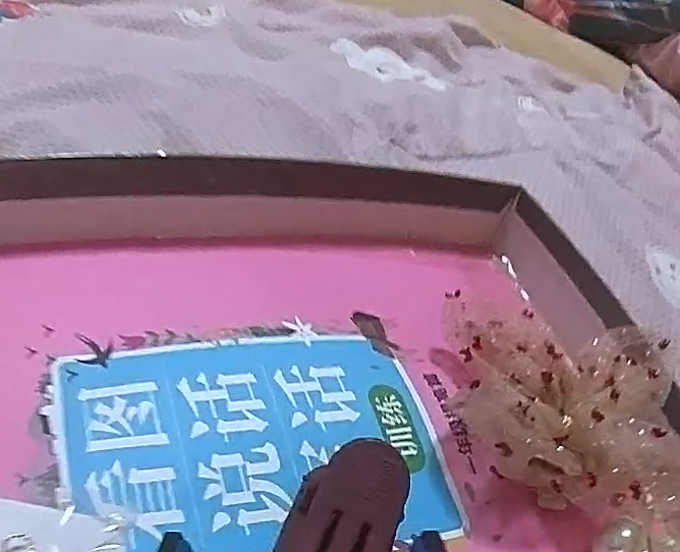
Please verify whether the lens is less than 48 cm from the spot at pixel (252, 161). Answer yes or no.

Yes.

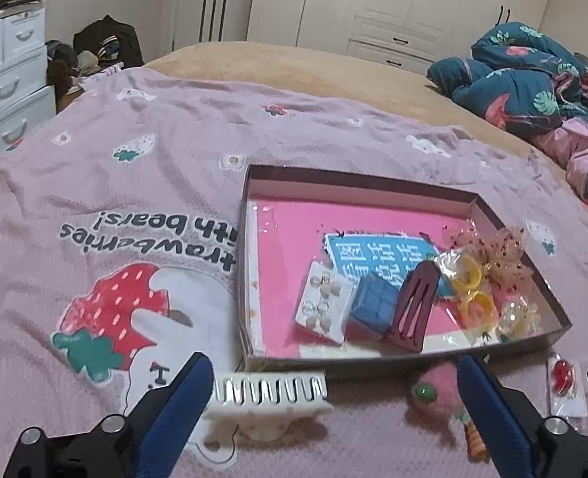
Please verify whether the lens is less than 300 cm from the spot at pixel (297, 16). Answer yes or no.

Yes.

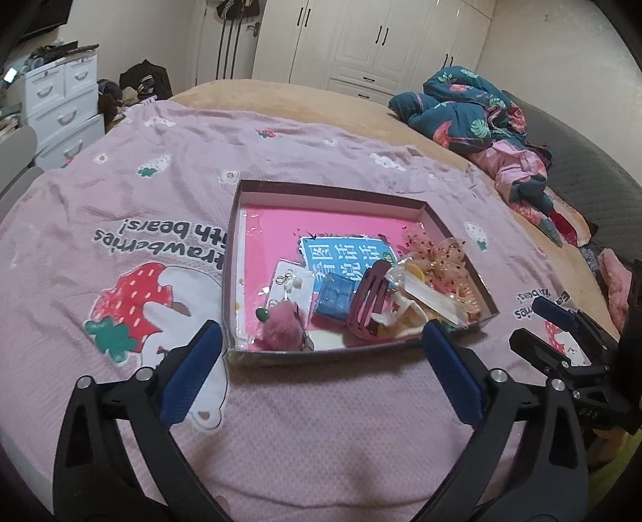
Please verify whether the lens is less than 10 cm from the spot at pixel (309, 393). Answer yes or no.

No.

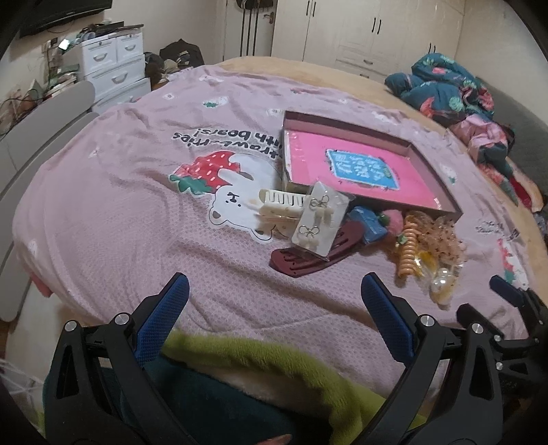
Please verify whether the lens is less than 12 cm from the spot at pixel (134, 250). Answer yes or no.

No.

